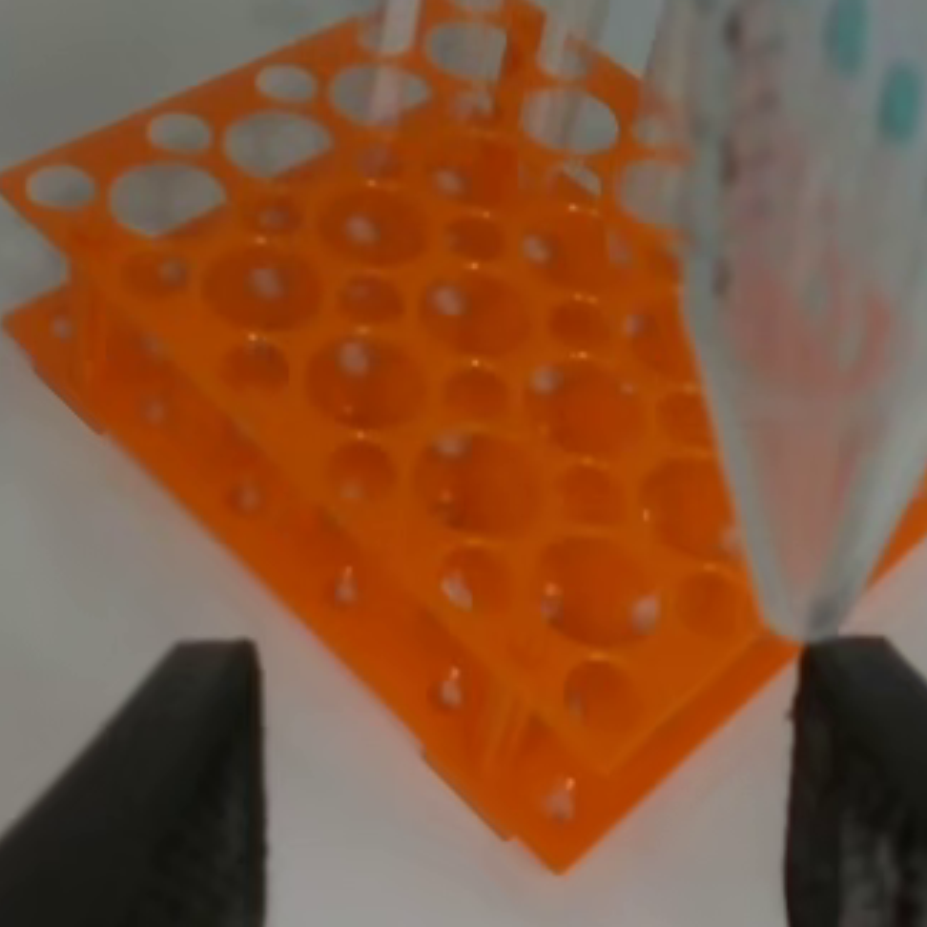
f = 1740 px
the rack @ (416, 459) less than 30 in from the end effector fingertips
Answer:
yes
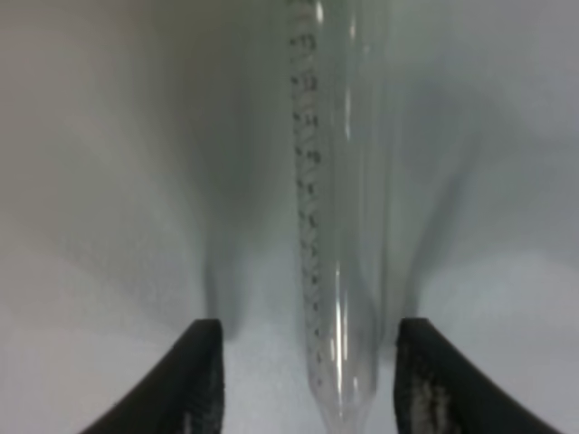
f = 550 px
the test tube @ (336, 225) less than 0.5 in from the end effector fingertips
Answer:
no
